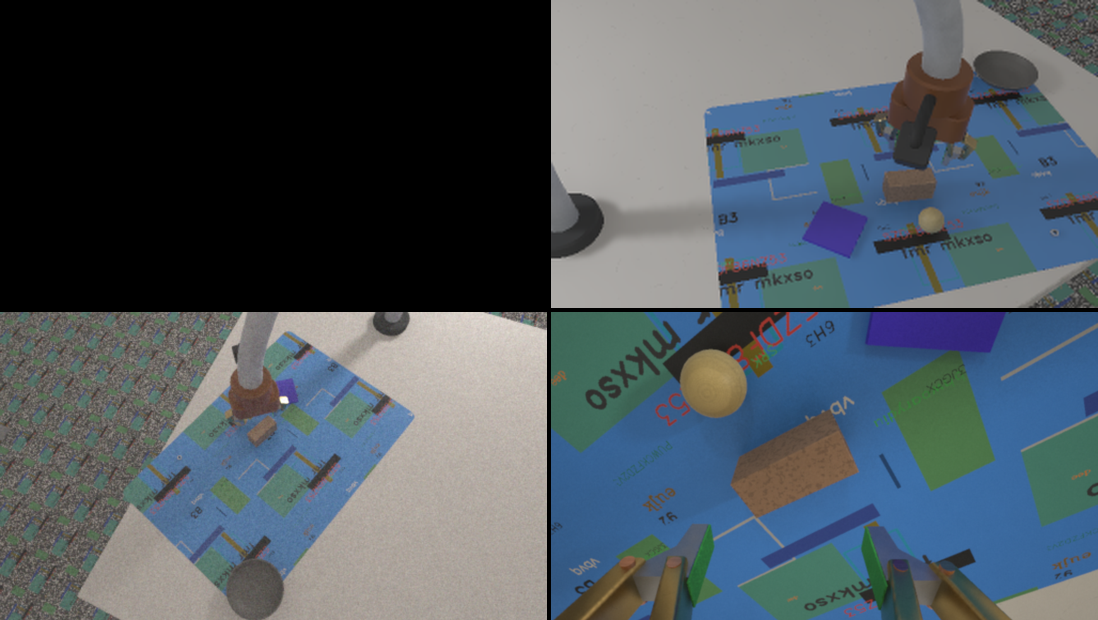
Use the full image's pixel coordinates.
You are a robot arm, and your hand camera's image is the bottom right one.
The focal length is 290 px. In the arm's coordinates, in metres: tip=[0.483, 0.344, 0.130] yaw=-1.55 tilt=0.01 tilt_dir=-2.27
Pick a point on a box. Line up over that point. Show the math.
Box: at (793, 465)
Spot straight below the gripper: (788, 476)
Offset right in the picture ≈ 0.003 m
Offset up in the picture ≈ 0.008 m
Picture right, in the arm's axes = (cos(yaw), sin(yaw)) = (cos(-1.55), sin(-1.55)) = (0.021, -1.000)
Picture up, in the arm's axes = (-sin(yaw), cos(yaw)) = (1.000, 0.021)
Move = offset right × picture right + offset up × picture up = 0.003 × (0.021, -1.000) + 0.008 × (1.000, 0.021) = (0.008, -0.003) m
Goal = tip + move = (0.483, 0.344) + (0.008, -0.003) = (0.491, 0.341) m
Distance to move = √(0.008² + (-0.003)²) = 0.009 m
Lined up before the move (within 0.02 m)? 0.009 < 0.02, so yes
